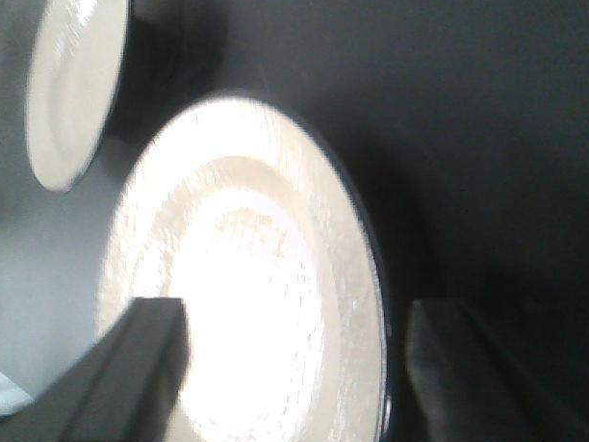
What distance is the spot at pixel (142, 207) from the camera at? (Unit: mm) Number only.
285

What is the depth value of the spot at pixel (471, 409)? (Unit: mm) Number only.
75

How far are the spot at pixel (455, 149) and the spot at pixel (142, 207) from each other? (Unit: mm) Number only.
182

